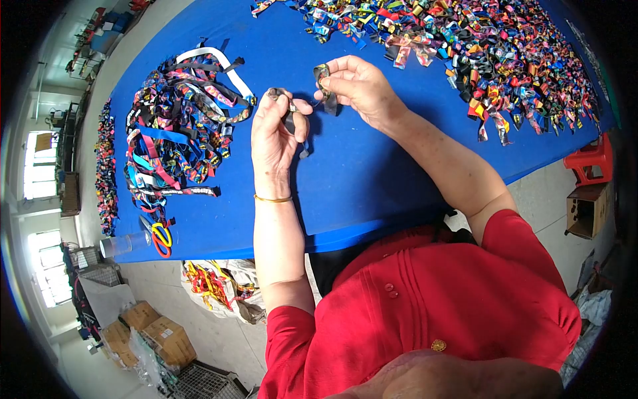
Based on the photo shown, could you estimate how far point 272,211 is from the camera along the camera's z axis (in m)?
0.33

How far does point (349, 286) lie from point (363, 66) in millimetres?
319

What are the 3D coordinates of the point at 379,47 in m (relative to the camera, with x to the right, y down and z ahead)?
(0.125, -0.295, 0.318)

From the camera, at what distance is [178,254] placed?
0.48 meters

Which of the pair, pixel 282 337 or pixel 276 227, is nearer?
pixel 282 337

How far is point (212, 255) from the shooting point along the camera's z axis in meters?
0.45

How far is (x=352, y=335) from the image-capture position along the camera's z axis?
21.0 cm

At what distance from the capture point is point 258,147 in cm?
28.2

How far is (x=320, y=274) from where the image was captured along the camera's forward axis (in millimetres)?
482

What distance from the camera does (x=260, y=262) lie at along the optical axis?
1.140ft

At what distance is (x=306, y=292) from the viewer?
35.7cm

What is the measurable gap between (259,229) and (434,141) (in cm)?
31.0

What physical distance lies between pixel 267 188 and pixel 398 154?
0.23 metres

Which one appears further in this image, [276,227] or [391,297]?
[276,227]

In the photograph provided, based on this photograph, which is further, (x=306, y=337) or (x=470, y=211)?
(x=470, y=211)

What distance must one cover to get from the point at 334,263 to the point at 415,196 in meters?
0.24

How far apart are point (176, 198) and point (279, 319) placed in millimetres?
416

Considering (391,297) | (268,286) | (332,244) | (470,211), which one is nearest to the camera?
(391,297)

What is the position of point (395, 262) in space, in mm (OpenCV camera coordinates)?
(112, 97, 264)

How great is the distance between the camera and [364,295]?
9.61 inches

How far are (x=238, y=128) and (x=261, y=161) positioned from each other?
0.16 metres

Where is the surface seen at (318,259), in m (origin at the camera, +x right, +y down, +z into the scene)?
(0.005, 0.158, 0.480)

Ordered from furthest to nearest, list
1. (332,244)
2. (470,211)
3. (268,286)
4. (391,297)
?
(332,244), (268,286), (470,211), (391,297)
